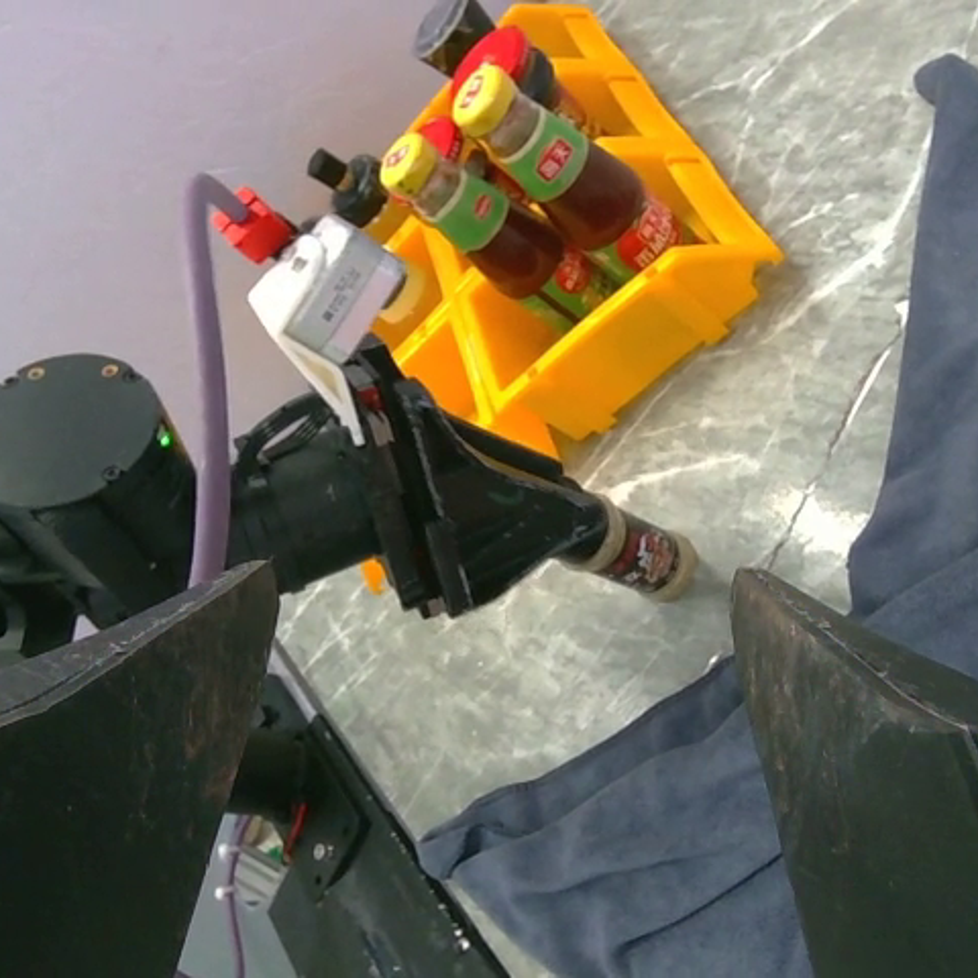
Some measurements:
Question: What's the approach-axis offset to the yellow tray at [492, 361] from the fingertips?
Answer: 0.298 m.

Question: How far must the fingertips go to be at the grey-blue cloth at [630, 864]?
Answer: 0.295 m.

Question: So is the yellow tray left of the fingers, or right of them?
Answer: Left.

